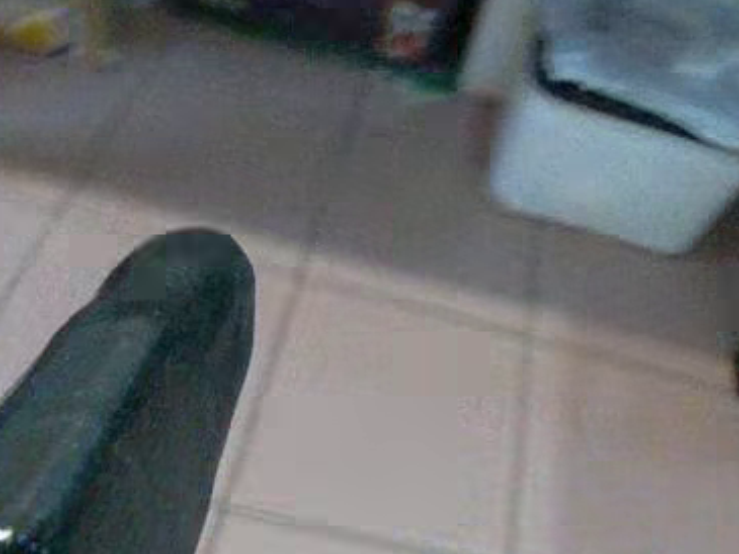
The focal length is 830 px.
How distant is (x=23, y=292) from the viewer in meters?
0.877

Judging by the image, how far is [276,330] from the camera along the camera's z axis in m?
0.893

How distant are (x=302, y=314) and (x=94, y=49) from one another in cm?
43.9

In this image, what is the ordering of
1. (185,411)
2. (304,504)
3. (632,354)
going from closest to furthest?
(185,411) < (304,504) < (632,354)

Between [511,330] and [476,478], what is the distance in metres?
0.179

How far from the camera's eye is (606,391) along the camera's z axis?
0.915 metres

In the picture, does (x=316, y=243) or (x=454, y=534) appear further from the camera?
(x=316, y=243)

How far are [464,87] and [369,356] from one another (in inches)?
18.07

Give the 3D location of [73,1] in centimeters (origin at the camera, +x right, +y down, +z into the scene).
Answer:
(-34.7, -32.8, 100.3)

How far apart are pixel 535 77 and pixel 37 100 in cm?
58.1

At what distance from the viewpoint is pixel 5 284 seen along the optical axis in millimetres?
878

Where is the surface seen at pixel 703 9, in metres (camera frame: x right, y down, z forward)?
(0.405, -0.326, 0.949)

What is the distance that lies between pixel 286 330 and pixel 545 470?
1.014 feet

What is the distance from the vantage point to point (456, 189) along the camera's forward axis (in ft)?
3.426

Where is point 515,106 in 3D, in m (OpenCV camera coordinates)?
(0.167, -0.196, 0.924)

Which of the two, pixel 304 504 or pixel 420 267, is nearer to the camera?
pixel 304 504

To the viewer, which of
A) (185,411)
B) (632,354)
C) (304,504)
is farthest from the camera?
(632,354)

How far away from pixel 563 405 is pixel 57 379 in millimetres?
872

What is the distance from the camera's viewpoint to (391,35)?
1.124m

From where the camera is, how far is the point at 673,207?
968 mm

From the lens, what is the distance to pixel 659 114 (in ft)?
2.854

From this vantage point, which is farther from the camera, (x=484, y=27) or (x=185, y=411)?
(x=484, y=27)

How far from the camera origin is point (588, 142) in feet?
2.999
